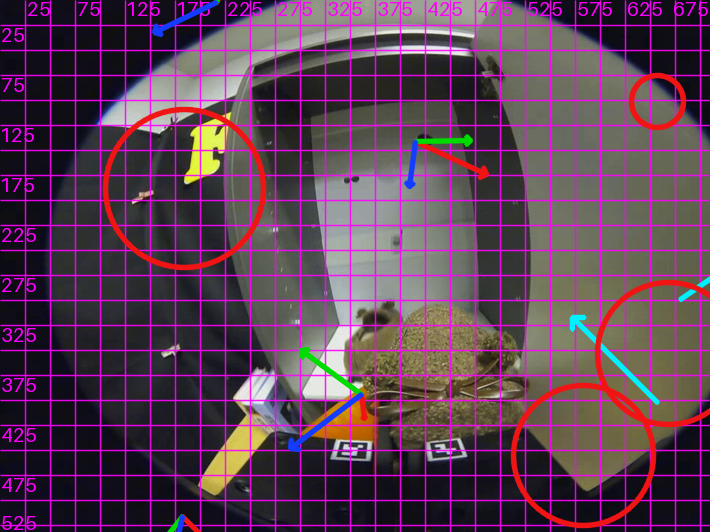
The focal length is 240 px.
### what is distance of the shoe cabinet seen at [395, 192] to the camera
approximately 0.485m

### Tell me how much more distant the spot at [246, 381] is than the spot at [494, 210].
approximately 0.132m

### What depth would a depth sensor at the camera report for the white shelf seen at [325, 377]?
approximately 0.338m

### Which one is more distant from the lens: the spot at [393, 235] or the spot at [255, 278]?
the spot at [393, 235]

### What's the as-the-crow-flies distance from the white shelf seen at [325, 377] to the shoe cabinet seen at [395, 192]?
approximately 0.423m

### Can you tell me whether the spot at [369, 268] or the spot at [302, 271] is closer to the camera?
the spot at [302, 271]

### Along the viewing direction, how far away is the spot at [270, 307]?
approximately 0.297m

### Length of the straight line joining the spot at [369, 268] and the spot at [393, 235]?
approximately 0.097m

